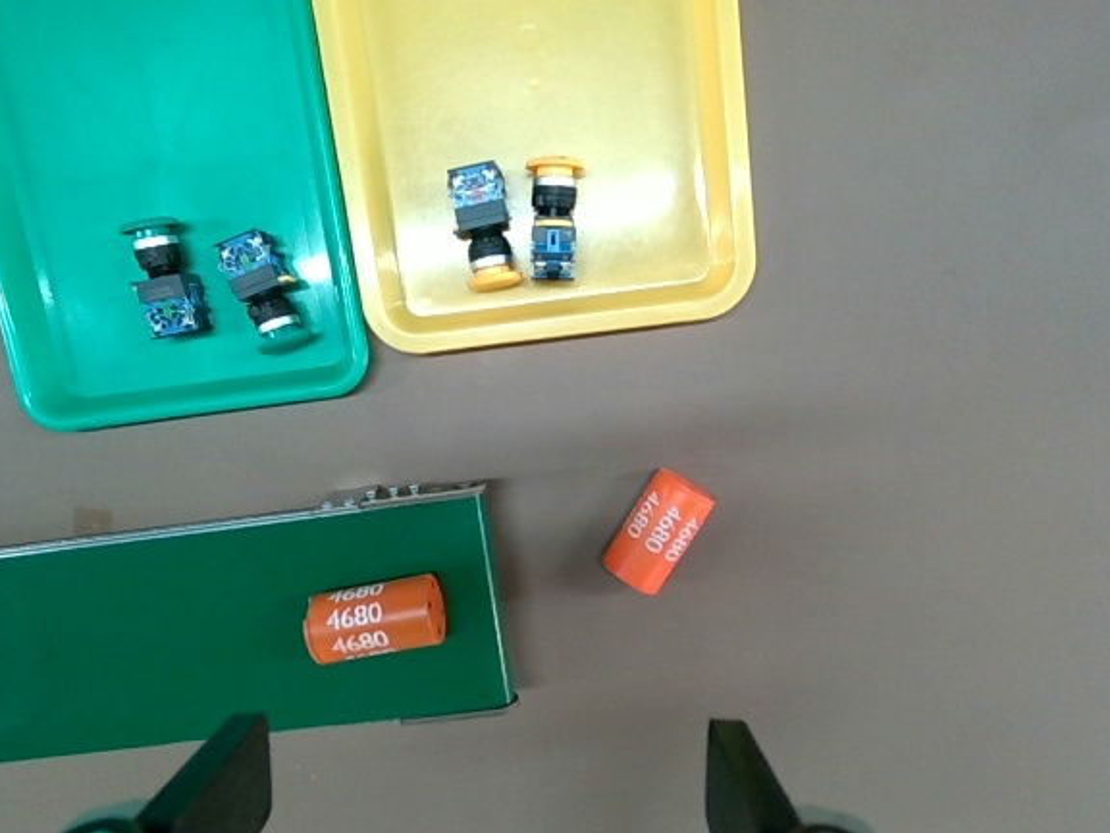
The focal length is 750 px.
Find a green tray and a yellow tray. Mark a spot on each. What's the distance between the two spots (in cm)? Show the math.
Green tray: at (39, 232), depth: about 52.3 cm
Yellow tray: at (665, 174), depth: about 50.8 cm
Gap across the image: about 44.2 cm
Depth gap = 52.3 - 50.8 = 1.5 cm
Distance = sqrt(gap across the image^2 + depth gap^2) = sqrt(44.2^2 + 1.5^2) = 44.2 cm
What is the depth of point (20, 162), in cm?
51.4
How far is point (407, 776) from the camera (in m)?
0.600
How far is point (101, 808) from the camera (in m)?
0.608
